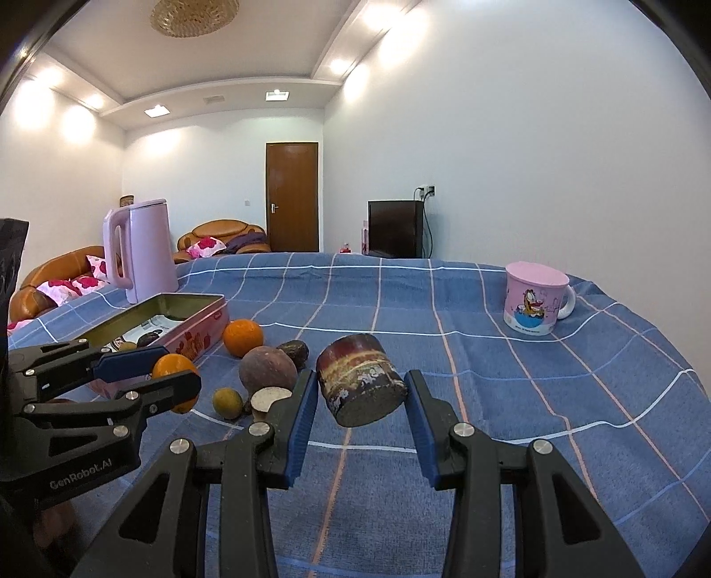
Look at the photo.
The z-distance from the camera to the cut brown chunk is 100 mm.
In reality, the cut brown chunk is 31 mm wide.
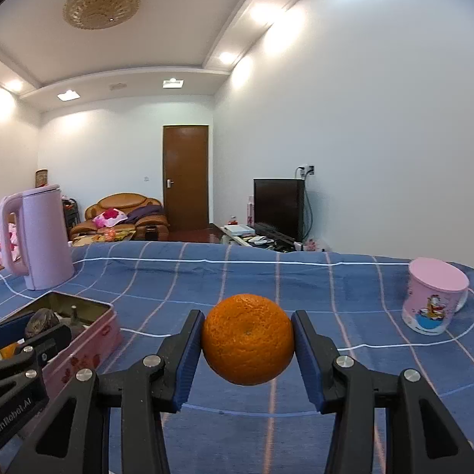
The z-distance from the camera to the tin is 193 mm.
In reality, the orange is 43 mm wide.
